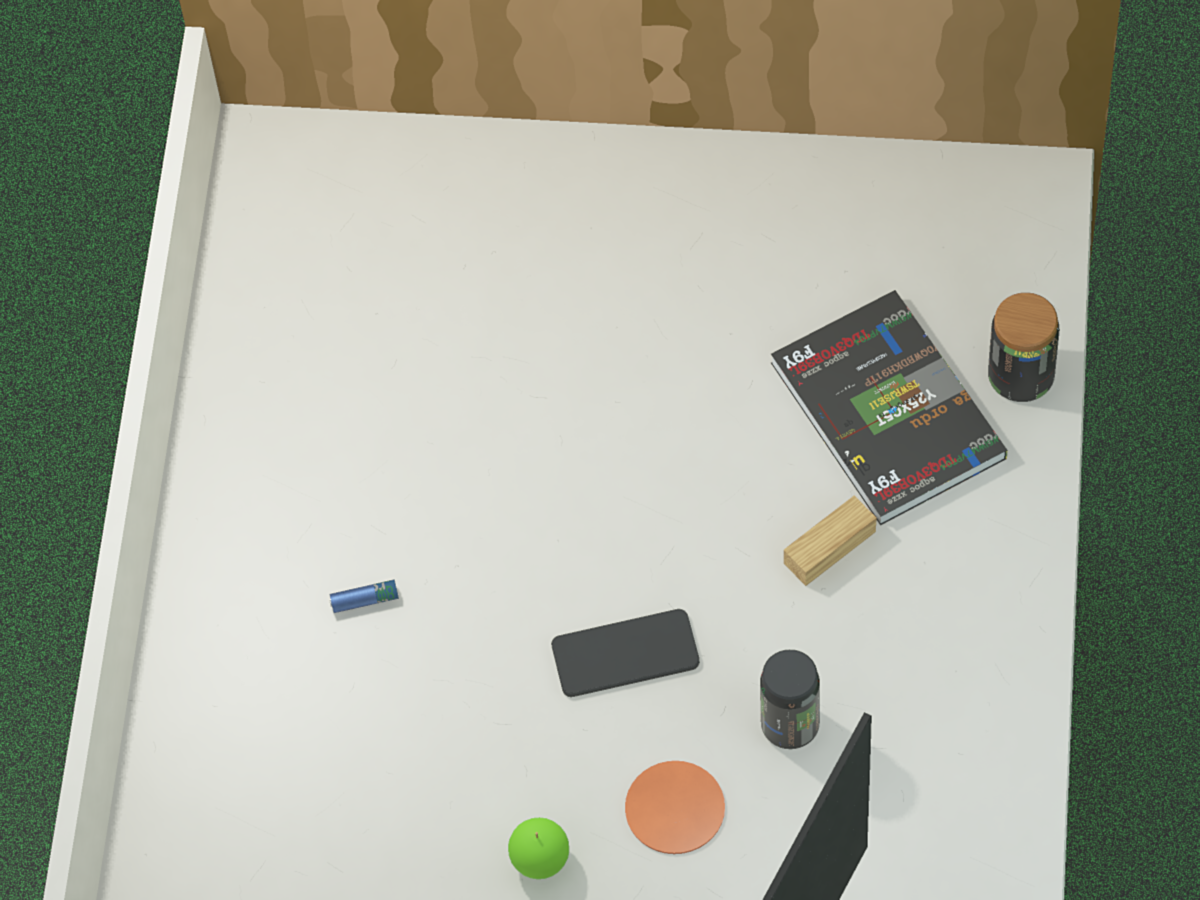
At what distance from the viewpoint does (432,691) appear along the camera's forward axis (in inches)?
170.40

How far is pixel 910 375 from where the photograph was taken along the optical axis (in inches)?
175.45

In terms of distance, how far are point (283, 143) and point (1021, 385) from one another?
0.87m

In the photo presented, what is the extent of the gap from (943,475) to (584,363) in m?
0.41

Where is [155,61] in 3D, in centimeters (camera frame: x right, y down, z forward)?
(-60.8, -53.1, 575.0)

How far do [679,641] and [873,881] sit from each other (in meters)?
0.33

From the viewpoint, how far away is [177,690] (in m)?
4.34

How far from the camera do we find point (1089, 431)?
5.42 meters

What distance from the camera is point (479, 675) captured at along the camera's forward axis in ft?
14.22

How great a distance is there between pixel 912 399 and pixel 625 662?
424 mm

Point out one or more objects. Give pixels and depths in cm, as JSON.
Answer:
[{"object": "coaster", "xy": [674, 807], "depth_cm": 425.1}, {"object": "jar", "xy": [790, 699], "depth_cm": 417.3}]

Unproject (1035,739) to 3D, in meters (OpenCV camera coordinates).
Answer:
(0.443, 0.294, 4.273)

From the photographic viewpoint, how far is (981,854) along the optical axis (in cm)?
421.6

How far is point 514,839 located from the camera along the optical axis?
4.19m

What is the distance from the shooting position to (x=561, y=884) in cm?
422.1

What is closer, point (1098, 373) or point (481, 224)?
point (481, 224)

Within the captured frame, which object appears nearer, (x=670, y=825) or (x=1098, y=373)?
(x=670, y=825)

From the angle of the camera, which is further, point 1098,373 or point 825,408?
point 1098,373
